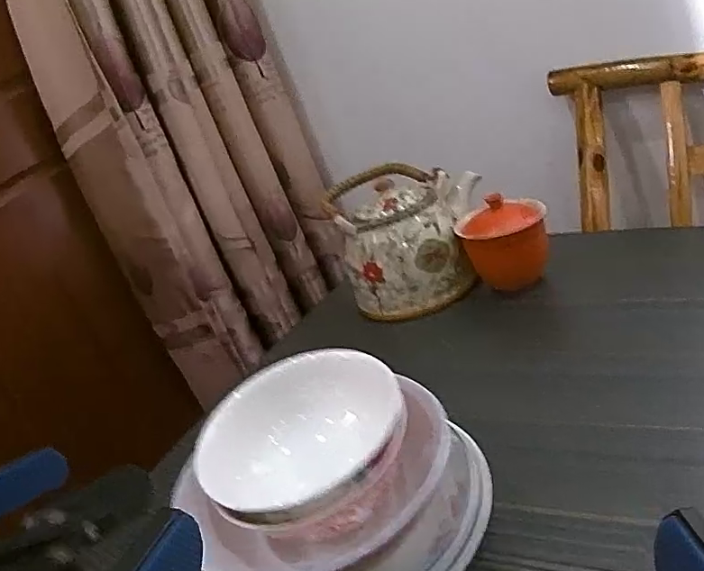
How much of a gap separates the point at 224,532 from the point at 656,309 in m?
0.364

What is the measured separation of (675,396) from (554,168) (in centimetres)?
53.0

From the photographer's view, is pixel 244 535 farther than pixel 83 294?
No

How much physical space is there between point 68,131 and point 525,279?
0.768 meters

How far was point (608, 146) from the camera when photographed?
2.322 ft

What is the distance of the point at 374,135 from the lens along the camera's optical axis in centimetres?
94.2

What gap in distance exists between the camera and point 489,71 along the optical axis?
2.480 ft

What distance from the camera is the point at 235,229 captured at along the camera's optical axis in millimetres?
926

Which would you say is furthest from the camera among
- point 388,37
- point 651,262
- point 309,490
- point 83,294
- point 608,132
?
point 83,294

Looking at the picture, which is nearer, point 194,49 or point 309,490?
point 309,490

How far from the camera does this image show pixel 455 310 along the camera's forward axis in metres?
0.524

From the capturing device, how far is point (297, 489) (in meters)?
0.234

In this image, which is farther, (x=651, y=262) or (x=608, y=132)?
(x=608, y=132)

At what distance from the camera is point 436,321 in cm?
51.7

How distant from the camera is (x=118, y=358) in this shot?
96.5cm

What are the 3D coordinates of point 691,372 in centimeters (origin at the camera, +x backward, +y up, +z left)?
(-32.2, -5.5, -22.9)

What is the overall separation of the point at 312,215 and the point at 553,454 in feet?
2.601

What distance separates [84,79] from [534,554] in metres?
0.873

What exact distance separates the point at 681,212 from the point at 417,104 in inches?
17.53

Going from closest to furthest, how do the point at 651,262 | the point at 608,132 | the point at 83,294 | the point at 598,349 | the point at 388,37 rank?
the point at 598,349, the point at 651,262, the point at 608,132, the point at 388,37, the point at 83,294

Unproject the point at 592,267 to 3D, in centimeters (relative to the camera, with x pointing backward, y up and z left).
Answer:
(-49.8, 2.1, -23.0)

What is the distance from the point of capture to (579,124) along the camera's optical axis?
65.5 centimetres

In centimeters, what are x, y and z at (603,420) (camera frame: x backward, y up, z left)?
(-31.9, -8.4, -15.9)
